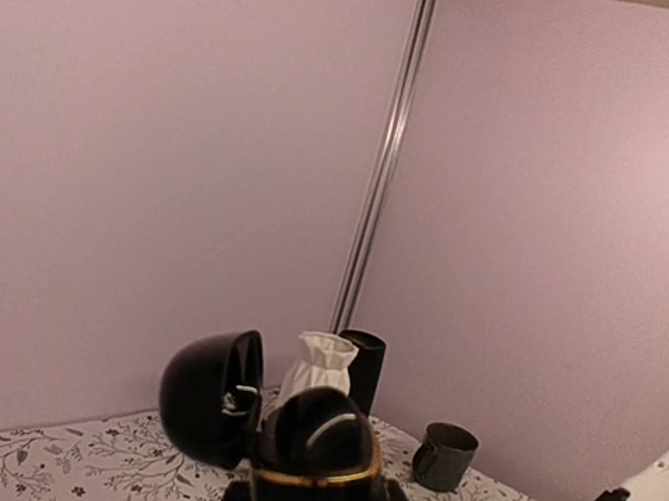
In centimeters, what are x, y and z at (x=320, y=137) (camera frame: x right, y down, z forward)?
(-2.4, -20.3, 83.7)

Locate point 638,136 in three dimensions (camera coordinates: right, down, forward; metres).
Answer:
(0.533, -0.200, 0.702)

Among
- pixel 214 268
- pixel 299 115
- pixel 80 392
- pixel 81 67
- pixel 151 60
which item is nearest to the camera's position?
pixel 81 67

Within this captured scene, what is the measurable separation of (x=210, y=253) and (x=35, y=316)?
0.28 m

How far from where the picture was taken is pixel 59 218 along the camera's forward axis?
510mm

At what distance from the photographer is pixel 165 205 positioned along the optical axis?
62.9 centimetres

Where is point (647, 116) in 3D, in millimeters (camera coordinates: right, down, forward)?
(550, -235, 692)

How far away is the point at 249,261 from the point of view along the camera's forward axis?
78.7cm

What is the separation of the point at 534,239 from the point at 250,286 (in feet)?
1.68

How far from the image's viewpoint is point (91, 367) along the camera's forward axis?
1.952ft

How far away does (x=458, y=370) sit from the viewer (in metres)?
0.88

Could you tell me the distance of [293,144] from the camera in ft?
2.60

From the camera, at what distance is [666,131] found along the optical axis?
0.67 m

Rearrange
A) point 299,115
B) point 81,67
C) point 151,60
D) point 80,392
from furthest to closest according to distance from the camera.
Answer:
point 299,115
point 80,392
point 151,60
point 81,67

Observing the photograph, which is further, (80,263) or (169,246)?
(169,246)

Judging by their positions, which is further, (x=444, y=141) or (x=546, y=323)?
(x=444, y=141)

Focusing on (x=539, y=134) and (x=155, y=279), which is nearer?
(x=155, y=279)

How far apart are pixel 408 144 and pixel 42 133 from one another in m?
0.71

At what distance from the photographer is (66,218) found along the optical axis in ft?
1.70

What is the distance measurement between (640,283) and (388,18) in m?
0.69

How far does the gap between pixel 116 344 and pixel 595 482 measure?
833 millimetres

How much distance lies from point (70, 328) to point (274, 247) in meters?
0.38

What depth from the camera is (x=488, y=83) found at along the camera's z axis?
87.4 centimetres
